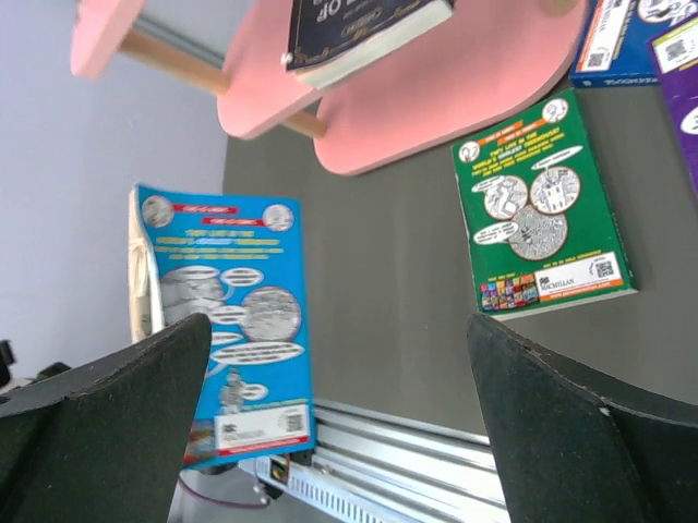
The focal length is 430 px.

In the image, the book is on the right.
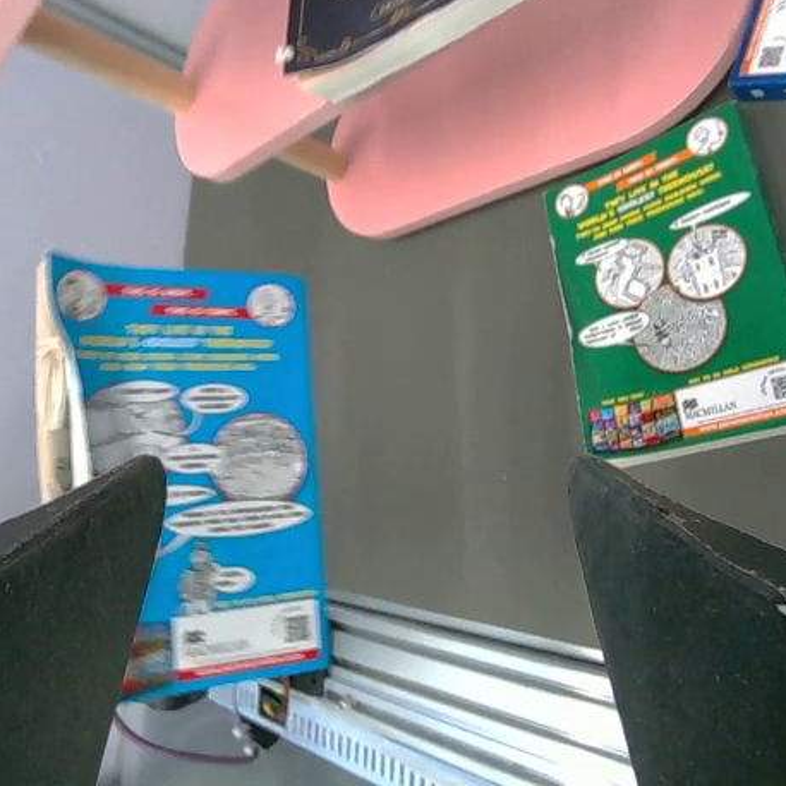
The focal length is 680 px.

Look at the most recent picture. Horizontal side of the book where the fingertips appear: left
